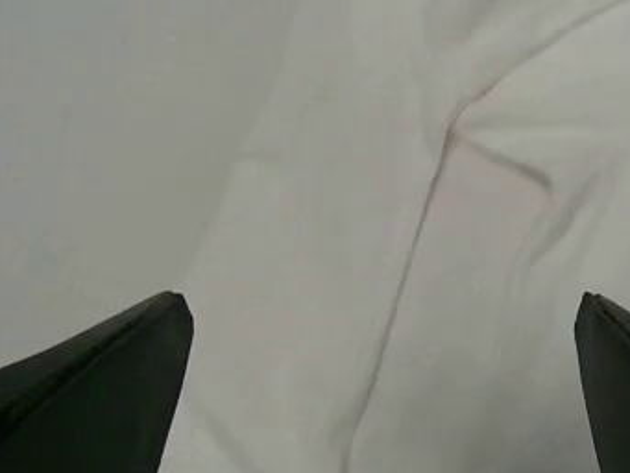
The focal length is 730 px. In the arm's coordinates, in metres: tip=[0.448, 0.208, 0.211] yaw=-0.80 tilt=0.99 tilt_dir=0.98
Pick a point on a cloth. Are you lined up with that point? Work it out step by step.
Cloth: at (558, 148)
Going straight down, the gripper lands at: (527, 297)
Gap right in the picture ~ 0.015 m
Gap up in the picture ~ 0.069 m
Picture right, in the arm's axes = (cos(yaw), sin(yaw)) = (cos(-0.80), sin(-0.80)) = (0.697, -0.717)
Picture up, in the arm's axes = (-sin(yaw), cos(yaw)) = (0.717, 0.697)
Move = gap right * picture right + gap up * picture up = 0.015 * (0.697, -0.717) + 0.069 * (0.717, 0.697) = (0.060, 0.037) m
Target = tip + move = (0.448, 0.208) + (0.060, 0.037) = (0.508, 0.245) m
Length of the move = sqrt(0.060**2 + 0.037**2) = 0.070 m
Lined up (within 0.02 m)? 0.070 >= 0.02, so no
